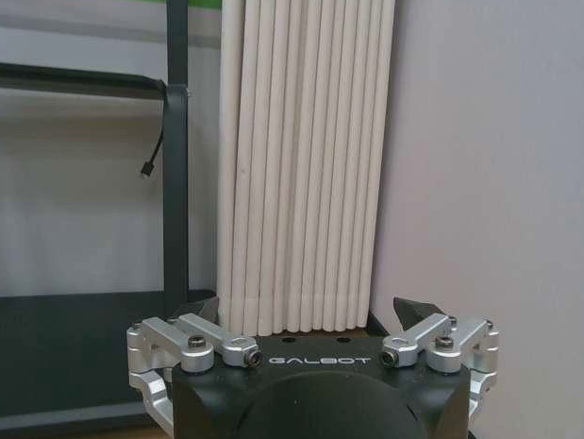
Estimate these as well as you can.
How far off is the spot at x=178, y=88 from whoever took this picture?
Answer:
68.1 cm
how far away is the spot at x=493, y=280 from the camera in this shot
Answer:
57.8 cm
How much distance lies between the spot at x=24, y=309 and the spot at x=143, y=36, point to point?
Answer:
69.1 cm
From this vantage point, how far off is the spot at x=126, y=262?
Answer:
96.5 cm
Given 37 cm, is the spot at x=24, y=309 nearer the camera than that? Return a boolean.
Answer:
false
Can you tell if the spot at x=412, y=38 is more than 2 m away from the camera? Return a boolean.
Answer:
false
